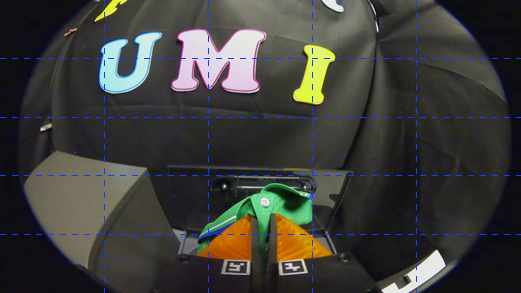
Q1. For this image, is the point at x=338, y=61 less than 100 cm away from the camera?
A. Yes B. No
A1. A. Yes

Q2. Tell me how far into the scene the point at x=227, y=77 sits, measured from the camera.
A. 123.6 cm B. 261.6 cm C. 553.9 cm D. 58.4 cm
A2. D. 58.4 cm

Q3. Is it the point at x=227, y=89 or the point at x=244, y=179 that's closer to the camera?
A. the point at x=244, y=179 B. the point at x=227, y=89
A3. A. the point at x=244, y=179

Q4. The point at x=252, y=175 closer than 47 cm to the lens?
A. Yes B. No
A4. A. Yes

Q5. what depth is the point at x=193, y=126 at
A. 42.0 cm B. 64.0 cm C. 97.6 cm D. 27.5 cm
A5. B. 64.0 cm

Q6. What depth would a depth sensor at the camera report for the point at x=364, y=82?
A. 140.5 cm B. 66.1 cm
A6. B. 66.1 cm

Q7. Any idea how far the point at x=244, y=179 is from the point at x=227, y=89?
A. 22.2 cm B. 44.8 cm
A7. B. 44.8 cm

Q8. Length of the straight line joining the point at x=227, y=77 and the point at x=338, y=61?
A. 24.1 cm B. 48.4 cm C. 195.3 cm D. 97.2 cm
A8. B. 48.4 cm

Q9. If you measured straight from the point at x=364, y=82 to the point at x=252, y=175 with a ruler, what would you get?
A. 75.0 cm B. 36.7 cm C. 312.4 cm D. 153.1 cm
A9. A. 75.0 cm

